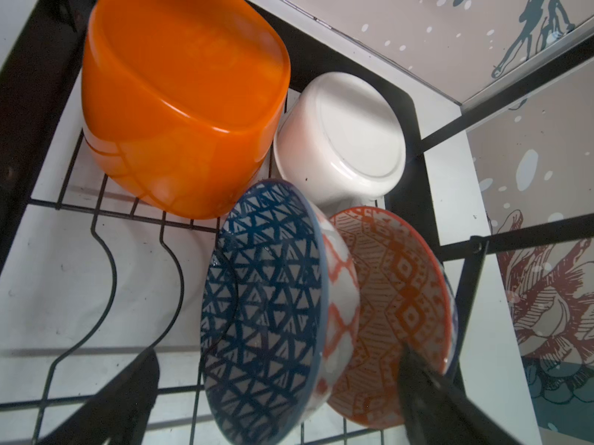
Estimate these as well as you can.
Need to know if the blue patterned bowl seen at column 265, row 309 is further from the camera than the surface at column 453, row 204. No
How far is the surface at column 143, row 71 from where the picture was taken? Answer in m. 0.096 m
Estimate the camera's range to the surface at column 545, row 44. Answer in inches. 16.7 in
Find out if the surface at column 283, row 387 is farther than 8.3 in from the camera No
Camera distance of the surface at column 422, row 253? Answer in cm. 13.5 cm
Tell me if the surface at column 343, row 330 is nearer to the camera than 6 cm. No
